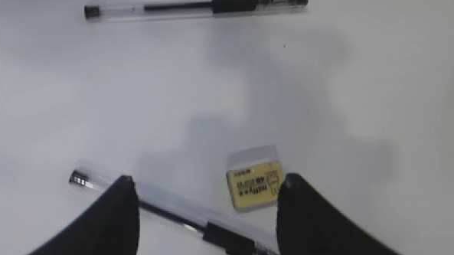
Query: Tell me the along-axis distance from the gripper's tips to the small yellow eraser. Give it in inches. Number only.
Result: 3.3
Query: How far does the hand need to go straight ahead to be even with the pen at x=259, y=1 (inches)? Number only.
Result: 6.6
Query: In image space from the wrist cam, does the gripper go up or down toward the small yellow eraser?
Result: down
Query: The pen at x=259, y=1 sits on which side of the fingers, left or right?
Result: right
Query: How far do the fingertips need to slide left or right to match up with the small yellow eraser (inches)?
Result: right: 1.2
